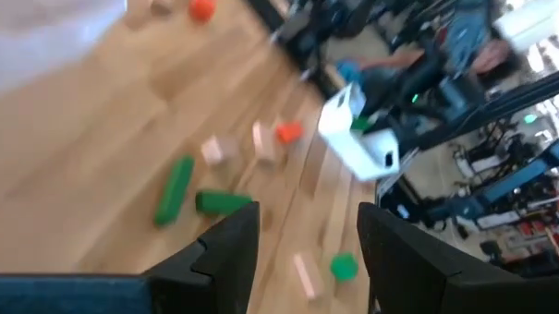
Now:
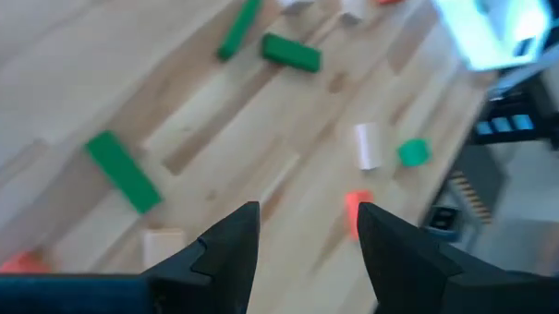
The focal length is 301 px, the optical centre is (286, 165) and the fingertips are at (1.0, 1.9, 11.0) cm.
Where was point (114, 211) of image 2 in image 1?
out of view
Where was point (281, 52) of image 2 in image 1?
[215, 203]
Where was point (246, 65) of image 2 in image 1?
[185, 225]
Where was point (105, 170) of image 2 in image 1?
out of view
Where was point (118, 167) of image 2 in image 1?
out of view
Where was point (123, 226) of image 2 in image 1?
out of view
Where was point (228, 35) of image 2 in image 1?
[165, 199]
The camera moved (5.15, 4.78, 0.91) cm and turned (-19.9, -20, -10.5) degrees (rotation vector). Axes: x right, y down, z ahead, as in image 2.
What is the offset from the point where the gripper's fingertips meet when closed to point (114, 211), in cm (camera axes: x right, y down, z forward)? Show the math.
In image 1: out of view, so can't triangulate
Estimated depth ≈ 25.8 cm
Right of the camera ≈ -15.0 cm
Down from the camera ≈ 4.0 cm
Offset = (right, down, depth) - fingertips = (-15.0, 4.0, 25.8) - (1.0, 1.9, 11.0) = (-16.0, 2.1, 14.8) cm
Between the fingers? no
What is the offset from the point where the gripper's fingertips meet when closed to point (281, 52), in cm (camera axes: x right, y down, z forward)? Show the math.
In image 1: (215, 203)
Lens distortion: small
Without the rotation = (215, 203) rotated by (19.9, 20, 10.5) degrees = (326, 93)
Disparity in x = 326 - 281 = 45 px
Pixels from centre = 326 - 286 = 40 px
Depth = (focal length * move right - pixels from centre * move ahead) / disparity = (301 * 5.15 - 40 * 0.91) / 45 = (1550.15 - 36.4) / 45 = 1513.75 / 45 = 33.6 cm
Right of the camera = (x - centre x) * depth / focal length = (281 - 286) * 33.6 / 301 = -0.6 cm
Down from the camera = (y - centre y) * depth / focal length = (52 - 165) * 33.6 / 301 = -12.6 cm
Offset = (right, down, depth) - fingertips = (-0.6, -12.6, 33.6) - (1.0, 1.9, 11.0) = (-1.6, -14.5, 22.6) cm
Between the fingers? no
